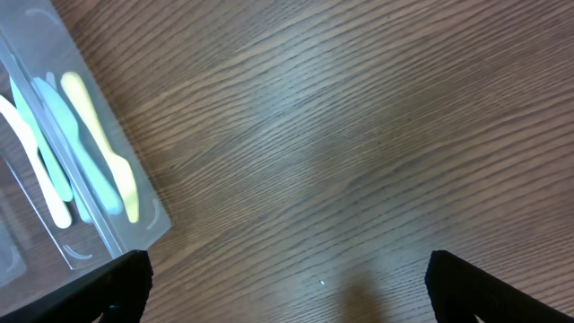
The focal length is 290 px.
> In the wrist camera image, does the gripper need to move up or down to point straight at the yellow knife at x=73, y=83?
up
> Check whether the white plastic utensil at x=56, y=206 sits less than 600 millimeters away from the jaw tips. Answer yes or no.
yes
> Should the TCP slide left or right to align with the yellow knife at x=73, y=83?
left
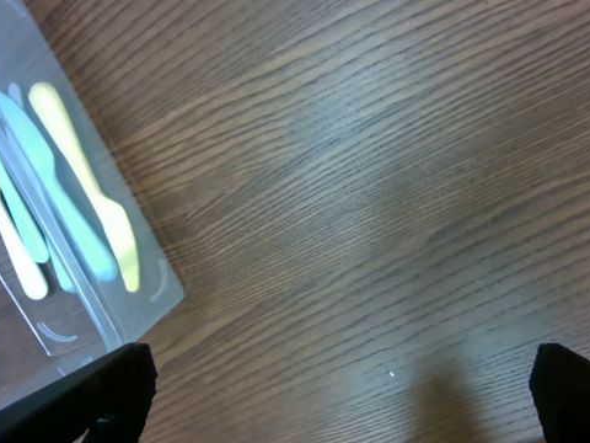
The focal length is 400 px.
> In the wrist camera image, does the gripper need to move up or down to point straight at the yellow knife at x=43, y=96?
up
> Check whether the white plastic utensil at x=27, y=271 sits less than 200 millimeters away from the jaw tips. Answer yes or no.
no
> Should the TCP slide left or right to align with the light blue knife at x=101, y=262?
left
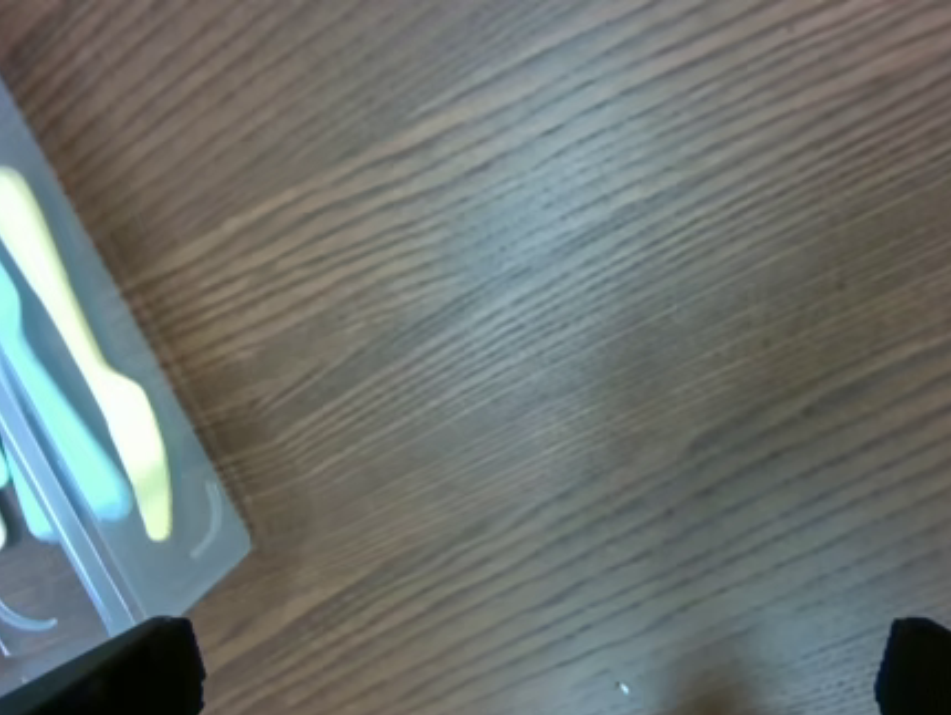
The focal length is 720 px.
> In the wrist camera image, does the gripper need to move up or down to point straight at the yellow knife at x=1, y=191?
up
> Check whether the light blue knife at x=89, y=468 sits less than 700 millimeters away from the jaw tips. Answer yes or no.
yes
> Should the TCP slide left or right to align with the yellow knife at x=1, y=191?
left
